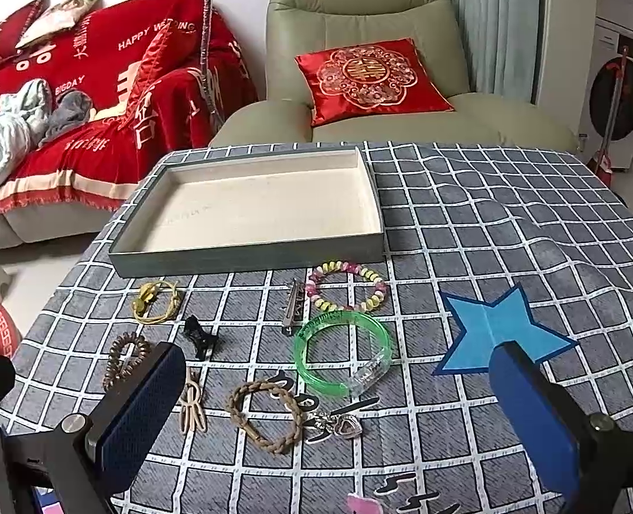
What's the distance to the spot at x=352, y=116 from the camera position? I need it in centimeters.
Roughly 95.4 centimeters.
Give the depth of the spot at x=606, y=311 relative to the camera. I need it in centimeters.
I'd estimate 26.5 centimeters.
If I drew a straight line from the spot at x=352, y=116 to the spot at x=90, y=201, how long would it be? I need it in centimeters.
Estimated: 91.0 centimeters.
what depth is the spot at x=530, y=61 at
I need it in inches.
Close to 38.7 inches.
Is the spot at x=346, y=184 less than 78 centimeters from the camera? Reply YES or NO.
YES
